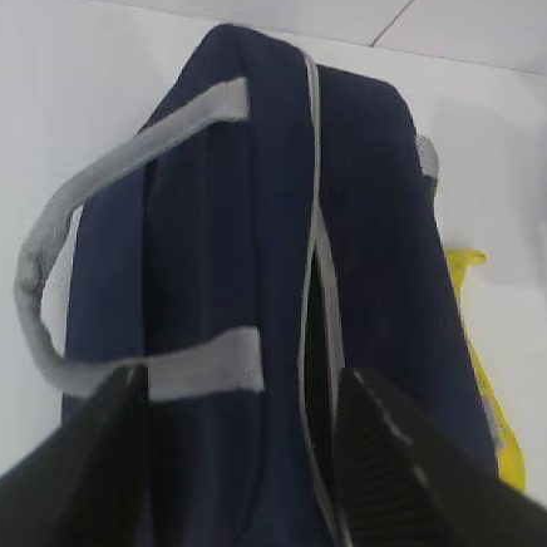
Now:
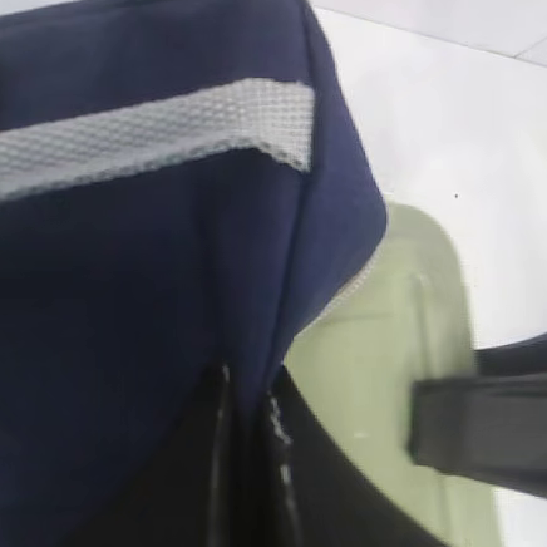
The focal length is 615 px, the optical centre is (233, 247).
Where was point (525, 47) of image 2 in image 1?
out of view
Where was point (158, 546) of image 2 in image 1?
on the gripper
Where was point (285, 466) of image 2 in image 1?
on the gripper
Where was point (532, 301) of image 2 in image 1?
out of view
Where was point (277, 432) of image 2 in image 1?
on the gripper
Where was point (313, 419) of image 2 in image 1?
on the gripper
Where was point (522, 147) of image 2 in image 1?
out of view
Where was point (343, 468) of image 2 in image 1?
on the gripper
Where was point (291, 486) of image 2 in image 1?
on the gripper
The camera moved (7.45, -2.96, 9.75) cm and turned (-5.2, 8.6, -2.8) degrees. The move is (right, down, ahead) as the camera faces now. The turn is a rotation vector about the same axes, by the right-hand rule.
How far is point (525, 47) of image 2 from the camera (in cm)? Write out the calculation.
Same point in image 1: out of view, so can't triangulate
Depth by eye: about 67.0 cm
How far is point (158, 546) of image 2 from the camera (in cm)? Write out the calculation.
Same point in image 1: it moves with the camera, so can't triangulate
Depth by eye: about 6.3 cm
